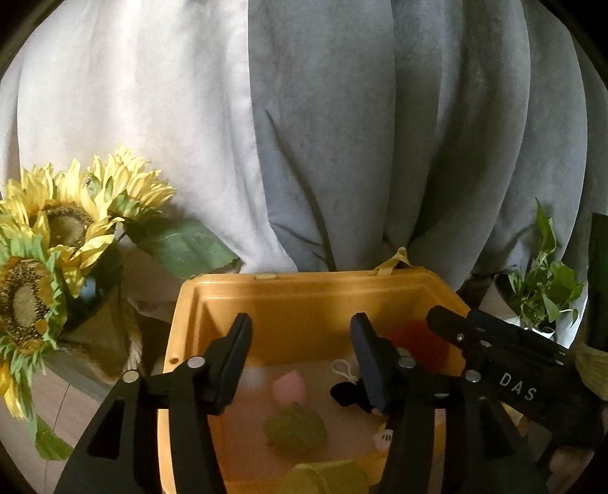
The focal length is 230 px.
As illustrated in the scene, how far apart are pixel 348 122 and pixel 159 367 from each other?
0.35 m

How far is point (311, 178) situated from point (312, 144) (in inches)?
1.51

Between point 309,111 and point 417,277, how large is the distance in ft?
0.71

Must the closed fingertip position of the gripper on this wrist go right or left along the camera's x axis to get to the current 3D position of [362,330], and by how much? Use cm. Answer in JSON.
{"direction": "right", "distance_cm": 2.7}

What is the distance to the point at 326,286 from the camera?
0.23m

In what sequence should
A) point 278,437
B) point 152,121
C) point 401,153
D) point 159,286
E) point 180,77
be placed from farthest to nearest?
point 159,286 > point 401,153 > point 278,437 > point 152,121 > point 180,77

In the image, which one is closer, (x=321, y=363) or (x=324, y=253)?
(x=321, y=363)

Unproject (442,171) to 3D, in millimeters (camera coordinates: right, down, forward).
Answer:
(189, -116, 256)

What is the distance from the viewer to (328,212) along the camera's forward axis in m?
0.25

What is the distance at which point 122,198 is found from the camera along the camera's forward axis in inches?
4.78

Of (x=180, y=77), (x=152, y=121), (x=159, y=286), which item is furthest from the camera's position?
(x=159, y=286)

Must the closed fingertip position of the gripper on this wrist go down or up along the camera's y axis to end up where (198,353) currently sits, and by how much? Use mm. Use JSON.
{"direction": "down", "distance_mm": 35}

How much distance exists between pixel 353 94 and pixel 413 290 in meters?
0.22

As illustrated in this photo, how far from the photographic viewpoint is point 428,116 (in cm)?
18.2

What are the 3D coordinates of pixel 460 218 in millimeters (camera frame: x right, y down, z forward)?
(184, -46, 223)

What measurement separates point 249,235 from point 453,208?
241 mm

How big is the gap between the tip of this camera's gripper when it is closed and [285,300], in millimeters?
90

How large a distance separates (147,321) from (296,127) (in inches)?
13.37

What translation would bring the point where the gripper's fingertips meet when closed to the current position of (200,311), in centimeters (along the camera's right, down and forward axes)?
(-8.6, 1.0, 5.2)

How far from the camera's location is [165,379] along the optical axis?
7.2cm

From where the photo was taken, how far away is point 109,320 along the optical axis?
0.13m

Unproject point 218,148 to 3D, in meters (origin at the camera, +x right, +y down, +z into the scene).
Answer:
(-0.078, -0.104, 0.195)

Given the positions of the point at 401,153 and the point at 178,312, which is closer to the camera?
the point at 178,312

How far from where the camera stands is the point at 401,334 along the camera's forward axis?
235 millimetres

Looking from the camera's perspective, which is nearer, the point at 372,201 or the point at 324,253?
the point at 372,201

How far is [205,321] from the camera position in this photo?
7.46 inches

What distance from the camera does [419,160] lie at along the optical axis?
0.22m
